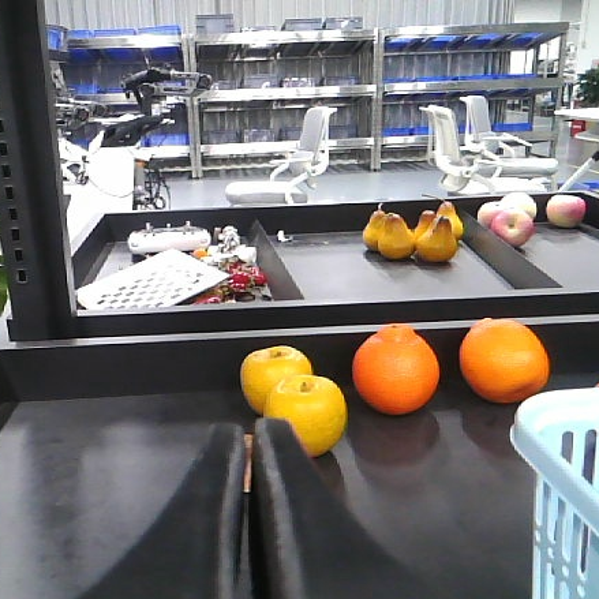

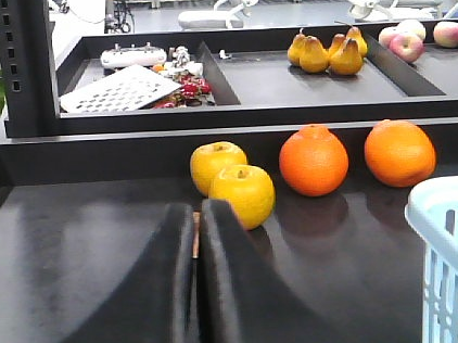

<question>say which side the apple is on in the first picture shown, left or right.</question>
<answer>right</answer>
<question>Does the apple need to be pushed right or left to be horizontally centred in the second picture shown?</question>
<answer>left</answer>
